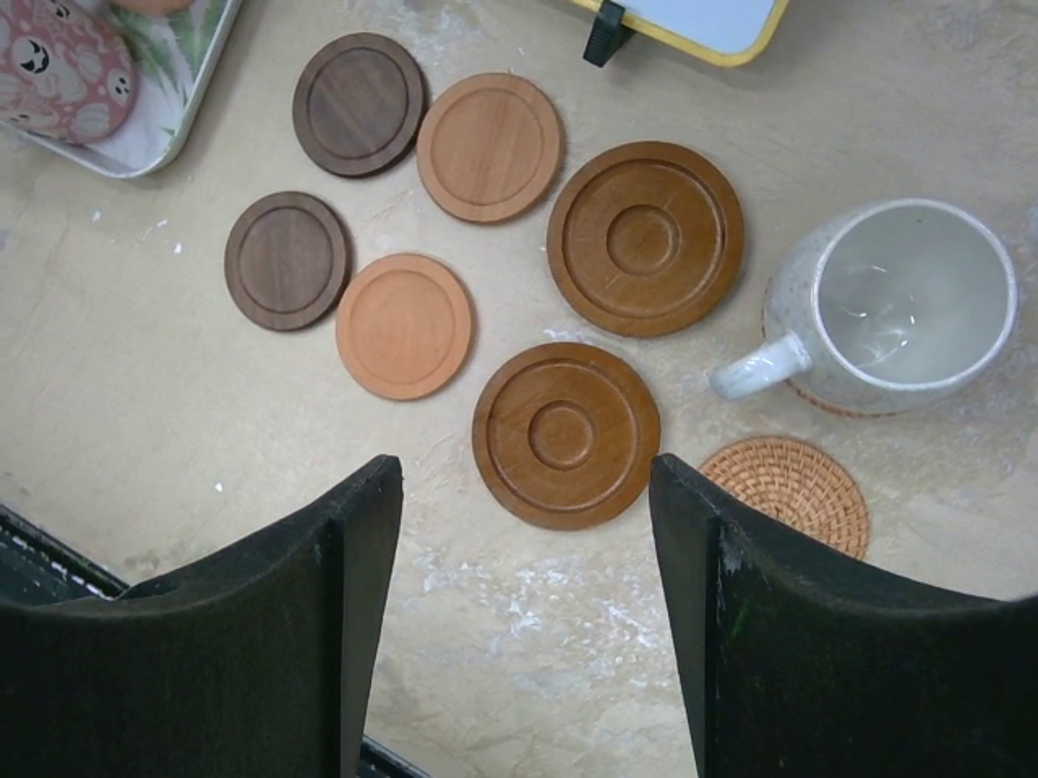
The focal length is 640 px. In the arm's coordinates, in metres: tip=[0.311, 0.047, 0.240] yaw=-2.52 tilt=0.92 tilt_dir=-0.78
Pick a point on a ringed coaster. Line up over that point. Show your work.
Ringed coaster: pixel (565, 435)
Where the gripper would land: (609, 428)
Gap right in the picture ≈ -0.027 m
Gap up in the picture ≈ -0.004 m
Picture right, in the arm's axes = (cos(yaw), sin(yaw)) = (cos(-2.52), sin(-2.52)) = (-0.813, -0.582)
Picture up, in the arm's axes = (-sin(yaw), cos(yaw)) = (0.582, -0.813)
Move = gap right × picture right + gap up × picture up = -0.027 × (-0.813, -0.582) + (-0.004) × (0.582, -0.813) = (0.020, 0.019) m
Goal = tip + move = (0.311, 0.047) + (0.020, 0.019) = (0.331, 0.066) m
Distance to move = √(0.020² + 0.019²) = 0.028 m
Lined up to begin with (within 0.02 m)? 0.028 ≥ 0.02, so no
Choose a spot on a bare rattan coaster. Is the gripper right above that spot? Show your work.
Bare rattan coaster: pixel (797, 490)
Where the gripper would land: (609, 428)
Gap right in the picture ≈ 0.102 m
Gap up in the picture ≈ -0.034 m
Picture right, in the arm's axes = (cos(yaw), sin(yaw)) = (cos(-2.52), sin(-2.52)) = (-0.813, -0.582)
Picture up, in the arm's axes = (-sin(yaw), cos(yaw)) = (0.582, -0.813)
Move = gap right × picture right + gap up × picture up = 0.102 × (-0.813, -0.582) + (-0.034) × (0.582, -0.813) = (-0.103, -0.032) m
Goal = tip + move = (0.311, 0.047) + (-0.103, -0.032) = (0.208, 0.015) m
Distance to move = √((-0.103)² + (-0.032)²) = 0.108 m
Lined up (within 0.02 m)? 0.108 ≥ 0.02, so no
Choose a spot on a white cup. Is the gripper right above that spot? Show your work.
White cup: pixel (909, 300)
Where the gripper would land: (609, 428)
Gap right in the picture ≈ 0.153 m
Gap up in the picture ≈ 0.066 m
Picture right, in the arm's axes = (cos(yaw), sin(yaw)) = (cos(-2.52), sin(-2.52)) = (-0.813, -0.582)
Picture up, in the arm's axes = (-sin(yaw), cos(yaw)) = (0.582, -0.813)
Move = gap right × picture right + gap up × picture up = 0.153 × (-0.813, -0.582) + 0.066 × (0.582, -0.813) = (-0.086, -0.143) m
Goal = tip + move = (0.311, 0.047) + (-0.086, -0.143) = (0.225, -0.096) m
Distance to move = √((-0.086)² + (-0.143)²) = 0.167 m
Lined up (within 0.02 m)? 0.167 ≥ 0.02, so no
